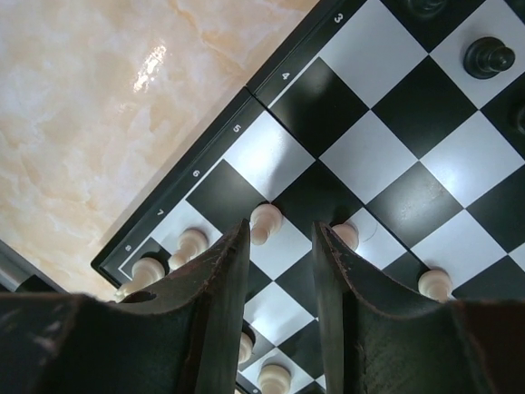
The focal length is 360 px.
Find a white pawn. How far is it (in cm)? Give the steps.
Position in the image: (267, 216)
Opposite edges: (266, 203), (266, 239)
Apparent size = 239 - 203 = 36 px
Actual size ≈ 1.7 cm
Depth = focal length · actual size / apparent size = 360 · 1.7 / 36 = 17.0 cm
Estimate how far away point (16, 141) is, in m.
0.204
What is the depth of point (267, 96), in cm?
15.9
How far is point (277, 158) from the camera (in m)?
0.167
